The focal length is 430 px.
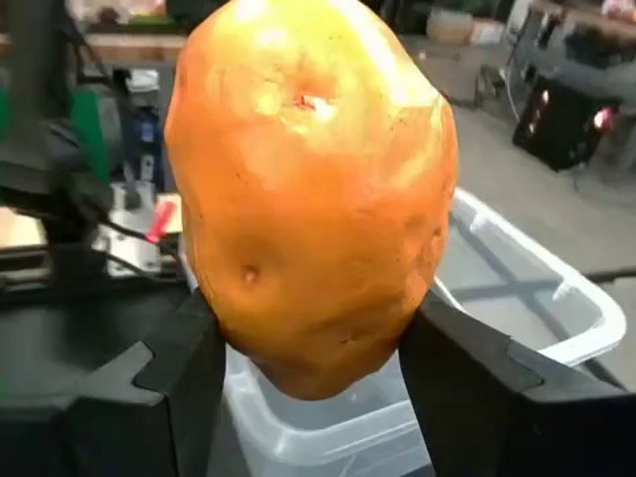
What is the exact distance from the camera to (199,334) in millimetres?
78

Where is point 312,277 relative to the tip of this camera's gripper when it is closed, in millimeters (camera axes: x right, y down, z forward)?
(-2, -11, -29)

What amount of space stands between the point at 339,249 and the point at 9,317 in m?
0.44

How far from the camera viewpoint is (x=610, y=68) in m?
2.81

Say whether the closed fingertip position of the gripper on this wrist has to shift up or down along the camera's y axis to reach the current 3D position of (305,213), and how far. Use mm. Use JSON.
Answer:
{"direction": "up", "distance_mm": 23}

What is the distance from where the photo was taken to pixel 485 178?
275.3 centimetres

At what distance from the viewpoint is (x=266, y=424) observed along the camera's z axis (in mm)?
194

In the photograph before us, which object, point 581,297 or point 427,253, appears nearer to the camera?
point 427,253

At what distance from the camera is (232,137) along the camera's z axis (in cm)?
7.6

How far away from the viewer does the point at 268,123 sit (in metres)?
0.07

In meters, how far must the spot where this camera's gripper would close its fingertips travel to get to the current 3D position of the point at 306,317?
0.03

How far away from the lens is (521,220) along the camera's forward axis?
240.3 centimetres

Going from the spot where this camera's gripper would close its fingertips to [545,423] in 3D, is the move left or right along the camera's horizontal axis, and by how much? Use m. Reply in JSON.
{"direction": "right", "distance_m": 0.028}

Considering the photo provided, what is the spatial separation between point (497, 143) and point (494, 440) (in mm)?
3461

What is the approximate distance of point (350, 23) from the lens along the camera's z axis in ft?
0.27

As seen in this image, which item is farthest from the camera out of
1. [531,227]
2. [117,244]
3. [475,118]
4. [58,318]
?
[475,118]

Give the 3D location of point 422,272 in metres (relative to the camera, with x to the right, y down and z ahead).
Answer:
(0.021, 0.007, 0.092)

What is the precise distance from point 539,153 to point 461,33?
7.582ft

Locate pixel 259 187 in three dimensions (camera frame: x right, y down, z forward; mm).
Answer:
(-10, -9, 76)

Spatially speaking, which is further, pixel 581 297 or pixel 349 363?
pixel 581 297

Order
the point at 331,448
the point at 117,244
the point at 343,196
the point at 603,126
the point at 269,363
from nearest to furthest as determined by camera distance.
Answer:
the point at 343,196
the point at 269,363
the point at 331,448
the point at 117,244
the point at 603,126

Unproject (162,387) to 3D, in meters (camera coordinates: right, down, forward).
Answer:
(-0.022, 0.021, 0.060)

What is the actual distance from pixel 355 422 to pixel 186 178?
154mm

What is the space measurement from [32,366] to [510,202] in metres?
2.59

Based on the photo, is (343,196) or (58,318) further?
(58,318)

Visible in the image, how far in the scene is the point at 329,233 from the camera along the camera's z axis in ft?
0.25

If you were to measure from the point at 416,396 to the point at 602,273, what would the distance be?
7.803 feet
